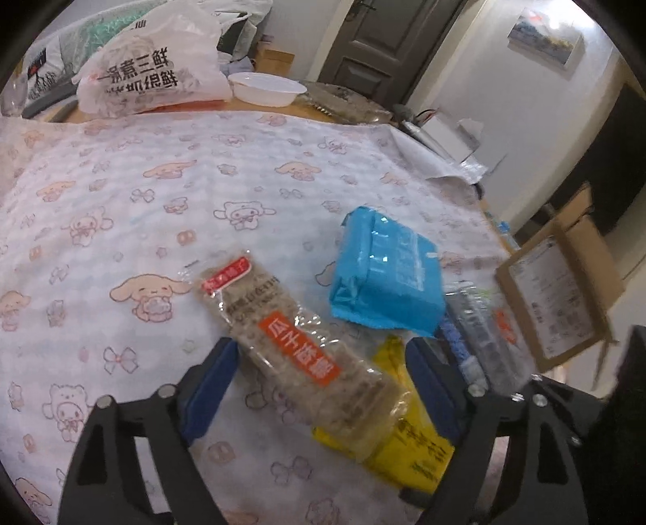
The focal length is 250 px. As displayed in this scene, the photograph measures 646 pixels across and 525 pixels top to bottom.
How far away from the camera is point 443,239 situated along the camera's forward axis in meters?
0.263

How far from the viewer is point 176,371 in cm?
10.0

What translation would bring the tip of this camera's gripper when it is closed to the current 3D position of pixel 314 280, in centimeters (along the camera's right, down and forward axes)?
(-0.4, -3.0, 3.4)

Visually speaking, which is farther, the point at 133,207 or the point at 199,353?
the point at 133,207

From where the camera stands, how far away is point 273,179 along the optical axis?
215mm

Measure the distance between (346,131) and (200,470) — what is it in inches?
17.07

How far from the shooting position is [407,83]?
1.595 metres

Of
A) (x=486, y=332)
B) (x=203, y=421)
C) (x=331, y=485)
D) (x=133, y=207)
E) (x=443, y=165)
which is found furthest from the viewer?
(x=443, y=165)

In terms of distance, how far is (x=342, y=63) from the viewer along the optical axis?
4.512ft

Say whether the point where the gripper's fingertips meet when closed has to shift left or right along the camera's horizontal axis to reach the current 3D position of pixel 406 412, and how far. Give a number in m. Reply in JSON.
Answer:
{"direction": "right", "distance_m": 0.043}

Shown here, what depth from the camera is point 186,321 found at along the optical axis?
0.386 ft

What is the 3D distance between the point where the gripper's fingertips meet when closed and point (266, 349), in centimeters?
3.3

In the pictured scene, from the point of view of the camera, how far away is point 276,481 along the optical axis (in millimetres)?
86

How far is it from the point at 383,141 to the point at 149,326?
425mm

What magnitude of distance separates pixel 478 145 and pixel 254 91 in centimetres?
38.8

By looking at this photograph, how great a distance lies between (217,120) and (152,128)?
0.279 ft

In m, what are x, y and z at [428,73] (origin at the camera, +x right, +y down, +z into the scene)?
(0.914, -1.700, 1.436)

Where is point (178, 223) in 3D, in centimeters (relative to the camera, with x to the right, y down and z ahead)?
(-10.0, -3.5, 15.0)

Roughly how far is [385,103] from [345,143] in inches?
79.85

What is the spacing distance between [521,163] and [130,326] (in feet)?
6.160

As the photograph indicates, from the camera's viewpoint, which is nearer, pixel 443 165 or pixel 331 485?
pixel 331 485

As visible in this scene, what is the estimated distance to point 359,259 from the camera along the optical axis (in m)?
0.133

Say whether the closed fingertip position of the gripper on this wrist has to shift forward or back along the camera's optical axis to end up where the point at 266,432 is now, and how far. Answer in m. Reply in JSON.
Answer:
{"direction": "back", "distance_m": 0.030}

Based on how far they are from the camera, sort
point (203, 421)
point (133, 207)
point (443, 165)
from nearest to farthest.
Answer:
1. point (203, 421)
2. point (133, 207)
3. point (443, 165)

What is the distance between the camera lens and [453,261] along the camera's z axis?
243mm

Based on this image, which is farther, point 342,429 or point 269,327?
point 269,327

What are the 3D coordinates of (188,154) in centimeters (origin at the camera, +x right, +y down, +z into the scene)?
(-13.1, -11.8, 19.7)
